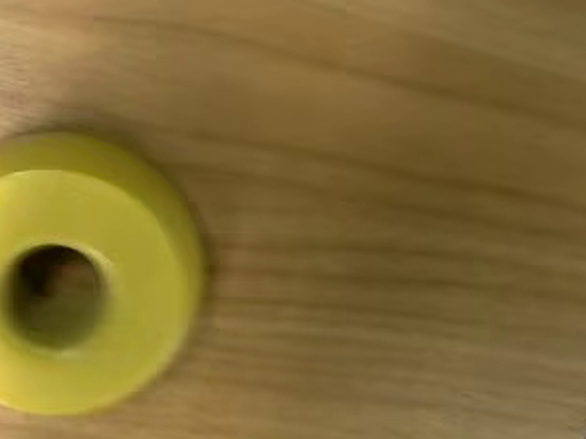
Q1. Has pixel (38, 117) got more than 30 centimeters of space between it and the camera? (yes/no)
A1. no

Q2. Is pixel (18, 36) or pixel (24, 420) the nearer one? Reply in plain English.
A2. It looks like pixel (18, 36) is nearer.

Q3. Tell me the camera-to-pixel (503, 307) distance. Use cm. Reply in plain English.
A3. About 16 centimeters.

